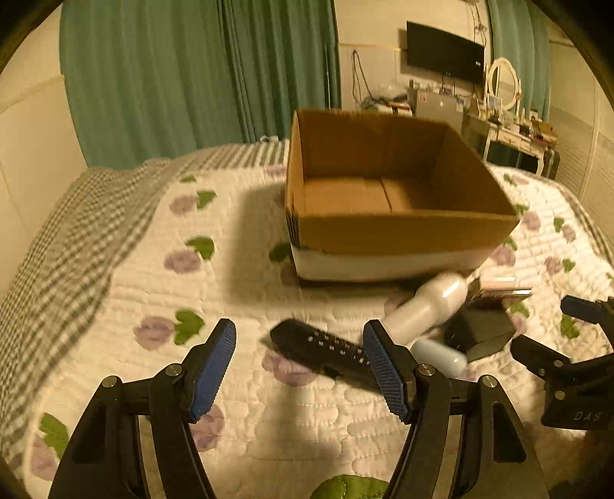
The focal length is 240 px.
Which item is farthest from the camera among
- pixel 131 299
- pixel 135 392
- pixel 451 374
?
pixel 131 299

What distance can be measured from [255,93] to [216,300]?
7.036 ft

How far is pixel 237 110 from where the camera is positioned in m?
1.765

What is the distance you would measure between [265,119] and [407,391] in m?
2.279

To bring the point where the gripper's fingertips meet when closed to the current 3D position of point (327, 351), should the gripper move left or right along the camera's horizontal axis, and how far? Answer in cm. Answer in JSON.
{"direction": "right", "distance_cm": 2.3}

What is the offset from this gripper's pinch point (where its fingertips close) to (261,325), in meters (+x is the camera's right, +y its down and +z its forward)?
(-0.033, 0.022, 0.077)

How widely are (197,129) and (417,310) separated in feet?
5.277

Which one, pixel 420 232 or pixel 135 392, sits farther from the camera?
pixel 420 232

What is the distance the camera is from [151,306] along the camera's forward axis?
20.7 cm

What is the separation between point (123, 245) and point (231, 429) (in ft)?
0.884

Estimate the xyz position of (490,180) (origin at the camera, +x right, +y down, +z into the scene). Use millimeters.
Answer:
(213, -91, 185)

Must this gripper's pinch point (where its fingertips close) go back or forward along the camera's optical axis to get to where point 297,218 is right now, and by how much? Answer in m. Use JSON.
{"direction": "forward", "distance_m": 0.022}

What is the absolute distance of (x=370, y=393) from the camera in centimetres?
15.3

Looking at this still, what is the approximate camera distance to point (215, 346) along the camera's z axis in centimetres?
8.9

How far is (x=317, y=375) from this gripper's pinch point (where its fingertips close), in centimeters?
6.8

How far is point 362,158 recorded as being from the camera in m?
0.302

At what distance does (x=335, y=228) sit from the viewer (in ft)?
0.513

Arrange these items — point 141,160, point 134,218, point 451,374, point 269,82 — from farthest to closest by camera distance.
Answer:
point 269,82
point 141,160
point 134,218
point 451,374

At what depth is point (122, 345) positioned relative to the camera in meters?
0.169

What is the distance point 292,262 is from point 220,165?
10.63 inches

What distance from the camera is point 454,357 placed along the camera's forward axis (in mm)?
139

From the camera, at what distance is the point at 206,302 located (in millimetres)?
220

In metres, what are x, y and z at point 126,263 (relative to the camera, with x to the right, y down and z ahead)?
(-0.210, 0.001, 0.235)

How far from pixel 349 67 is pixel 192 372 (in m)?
2.154

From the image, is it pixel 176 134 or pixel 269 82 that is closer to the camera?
pixel 176 134

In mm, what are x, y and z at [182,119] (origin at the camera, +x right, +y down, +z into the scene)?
(-687, -852, 1089)
